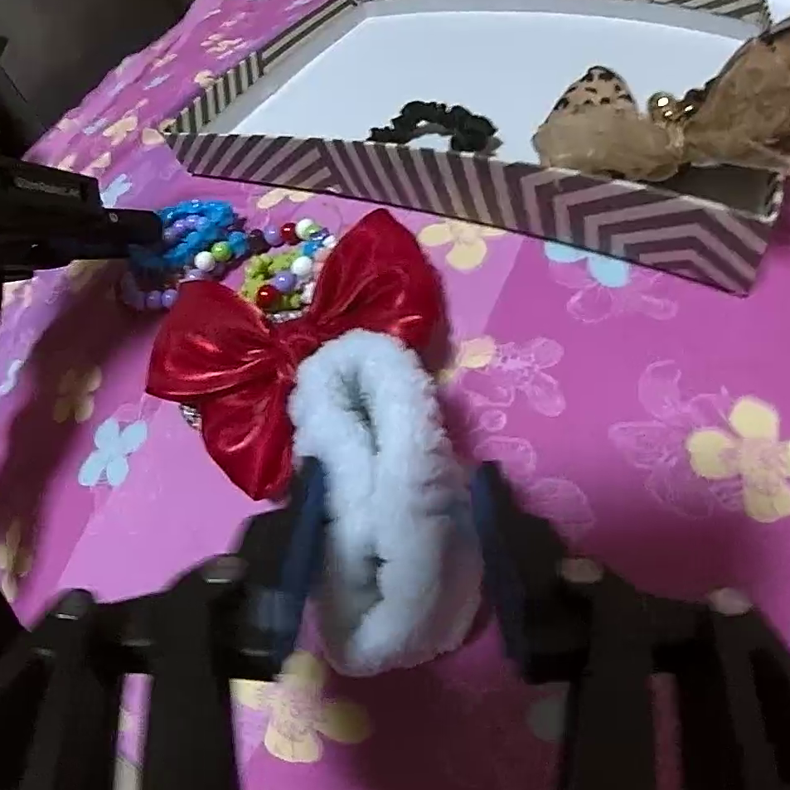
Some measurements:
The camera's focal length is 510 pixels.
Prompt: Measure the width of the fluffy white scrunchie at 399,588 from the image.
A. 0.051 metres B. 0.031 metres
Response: B.

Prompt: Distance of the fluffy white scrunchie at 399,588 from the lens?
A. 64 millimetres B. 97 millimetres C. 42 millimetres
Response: B.

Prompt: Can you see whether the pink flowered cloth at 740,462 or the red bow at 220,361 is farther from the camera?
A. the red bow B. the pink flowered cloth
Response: A.

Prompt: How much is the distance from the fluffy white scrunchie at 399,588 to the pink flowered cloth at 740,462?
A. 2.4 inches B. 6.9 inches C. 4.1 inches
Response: C.

